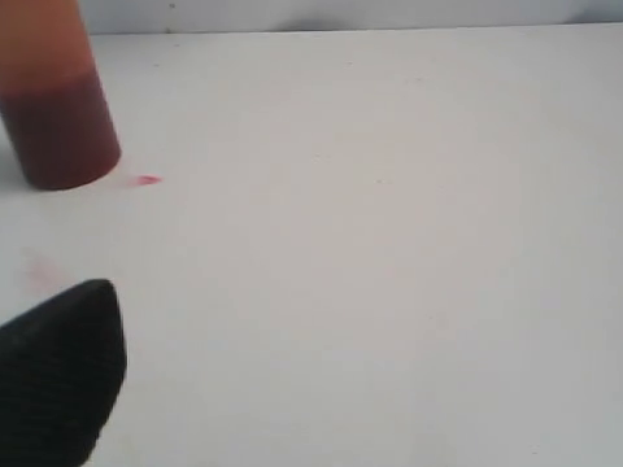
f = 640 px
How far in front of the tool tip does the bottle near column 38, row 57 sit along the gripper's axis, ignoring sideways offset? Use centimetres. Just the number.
32.2
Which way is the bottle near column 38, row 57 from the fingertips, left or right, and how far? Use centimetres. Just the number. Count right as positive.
-21.5
